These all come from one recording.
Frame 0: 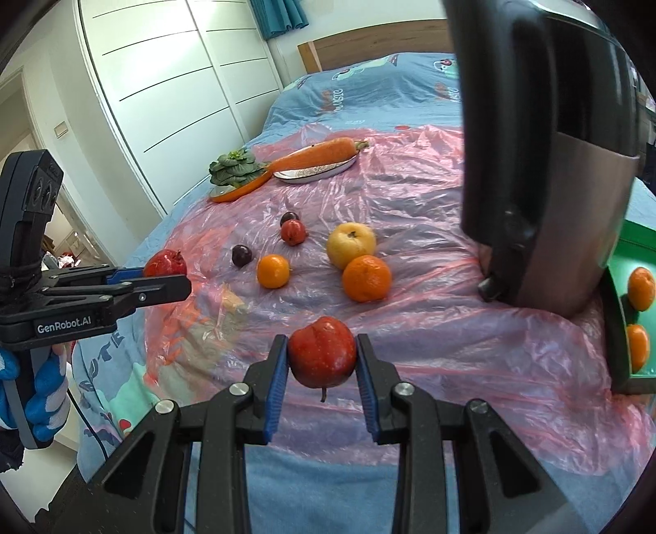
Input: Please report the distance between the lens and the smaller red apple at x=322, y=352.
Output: 3.9 inches.
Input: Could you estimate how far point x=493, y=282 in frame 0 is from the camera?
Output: 7.0 inches.
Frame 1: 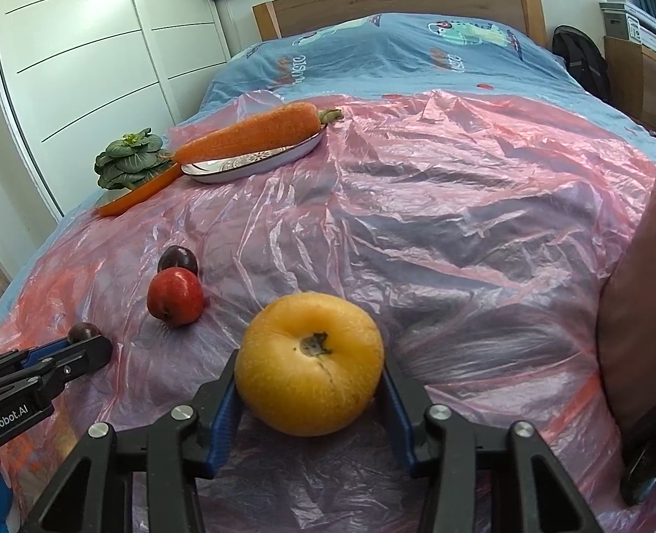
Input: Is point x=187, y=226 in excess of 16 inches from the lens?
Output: No.
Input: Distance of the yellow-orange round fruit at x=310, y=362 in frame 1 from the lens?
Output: 3.4 inches.
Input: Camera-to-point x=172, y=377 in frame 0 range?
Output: 9.1 inches.
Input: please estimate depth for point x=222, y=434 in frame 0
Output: 2.2 inches.
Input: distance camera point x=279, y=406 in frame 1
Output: 3.2 inches.
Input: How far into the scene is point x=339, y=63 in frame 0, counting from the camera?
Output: 50.1 inches.
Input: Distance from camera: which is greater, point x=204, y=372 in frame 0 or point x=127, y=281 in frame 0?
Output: Point x=204, y=372 in frame 0.
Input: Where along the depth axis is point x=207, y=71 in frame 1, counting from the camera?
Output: 50.3 inches.
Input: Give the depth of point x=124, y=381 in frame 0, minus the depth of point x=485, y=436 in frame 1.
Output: 7.1 inches.
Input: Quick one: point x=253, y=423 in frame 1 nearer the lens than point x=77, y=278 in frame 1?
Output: Yes.
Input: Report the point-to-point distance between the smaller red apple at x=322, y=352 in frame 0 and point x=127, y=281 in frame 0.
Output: 4.9 inches.
